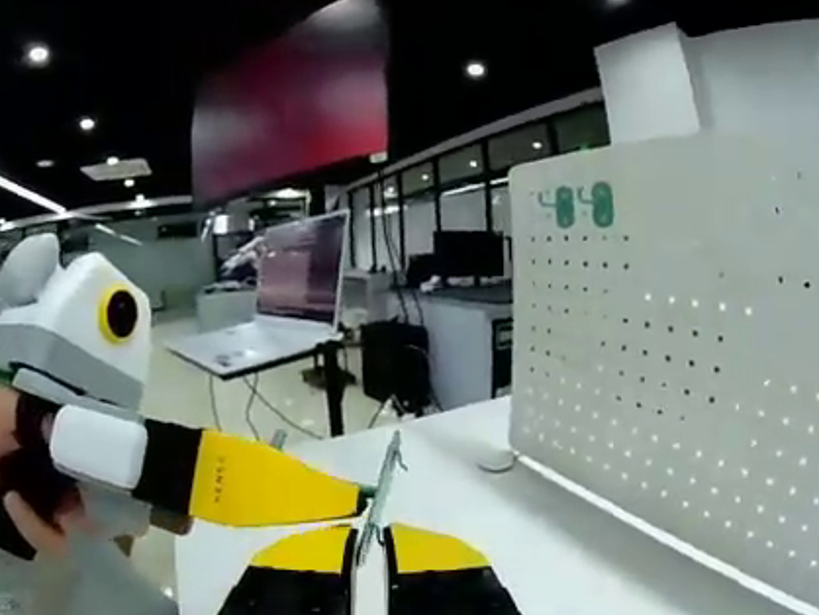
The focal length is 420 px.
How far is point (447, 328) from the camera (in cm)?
255.6
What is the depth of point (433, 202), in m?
5.027
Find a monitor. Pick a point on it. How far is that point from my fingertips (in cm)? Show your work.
Where the fingertips would meet: at (403, 502), depth ≈ 12.8 cm
Monitor: at (304, 251), depth ≈ 87.5 cm
Ahead = object depth - fingertip depth = 87.5 - 12.8 = 74.7 cm
Right of the fingertips ≈ -15.0 cm
Down from the fingertips ≈ -23.2 cm
Total distance = √(ahead² + right² + down²) = √(74.7² + (-15.0)² + (-23.2)²) = 79.6 cm
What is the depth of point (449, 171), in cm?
488.4
